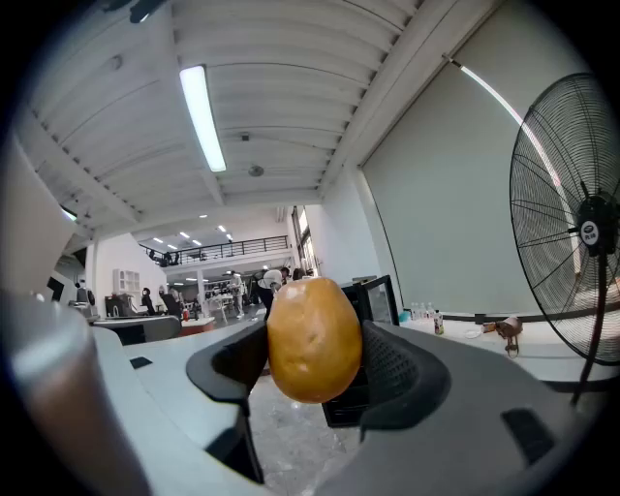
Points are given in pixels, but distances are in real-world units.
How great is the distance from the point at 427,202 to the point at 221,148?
7.545 feet

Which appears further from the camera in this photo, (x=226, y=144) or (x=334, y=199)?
(x=334, y=199)

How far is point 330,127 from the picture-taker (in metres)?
1.755

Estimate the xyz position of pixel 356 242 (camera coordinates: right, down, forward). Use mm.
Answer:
(672, -90, 2220)

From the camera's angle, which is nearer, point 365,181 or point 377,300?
point 377,300

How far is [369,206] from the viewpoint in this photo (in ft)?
6.530

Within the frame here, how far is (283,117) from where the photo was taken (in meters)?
1.469

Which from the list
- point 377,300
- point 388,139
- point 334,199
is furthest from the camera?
point 334,199

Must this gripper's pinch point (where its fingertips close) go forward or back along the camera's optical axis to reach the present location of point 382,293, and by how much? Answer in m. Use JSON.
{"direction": "forward", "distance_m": 0.866}

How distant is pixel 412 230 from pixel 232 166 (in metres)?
2.711

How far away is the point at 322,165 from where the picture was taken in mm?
2511

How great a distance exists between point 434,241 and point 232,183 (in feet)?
10.300

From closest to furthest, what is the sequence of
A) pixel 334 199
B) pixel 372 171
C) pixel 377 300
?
pixel 377 300, pixel 372 171, pixel 334 199

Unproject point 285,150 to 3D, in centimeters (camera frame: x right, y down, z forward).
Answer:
(-42.3, -151.7, 200.8)

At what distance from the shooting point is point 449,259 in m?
1.133

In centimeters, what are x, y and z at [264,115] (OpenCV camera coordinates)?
(-58.1, -162.0, 138.0)

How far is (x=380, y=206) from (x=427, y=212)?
73.0 cm

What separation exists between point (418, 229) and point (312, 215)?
293.1 cm

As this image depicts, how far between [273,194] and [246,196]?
554 mm

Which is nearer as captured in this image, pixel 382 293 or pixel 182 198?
pixel 382 293

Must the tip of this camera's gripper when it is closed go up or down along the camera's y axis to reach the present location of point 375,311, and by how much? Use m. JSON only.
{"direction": "down", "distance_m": 0.337}

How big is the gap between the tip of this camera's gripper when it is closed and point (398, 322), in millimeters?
1200

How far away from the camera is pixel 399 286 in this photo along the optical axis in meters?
1.766

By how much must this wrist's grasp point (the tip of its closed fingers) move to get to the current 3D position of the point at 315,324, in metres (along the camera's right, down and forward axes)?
(0.008, -0.013, -0.033)

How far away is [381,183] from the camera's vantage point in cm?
185.2

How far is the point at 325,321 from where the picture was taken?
7.4cm

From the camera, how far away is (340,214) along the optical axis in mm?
2584
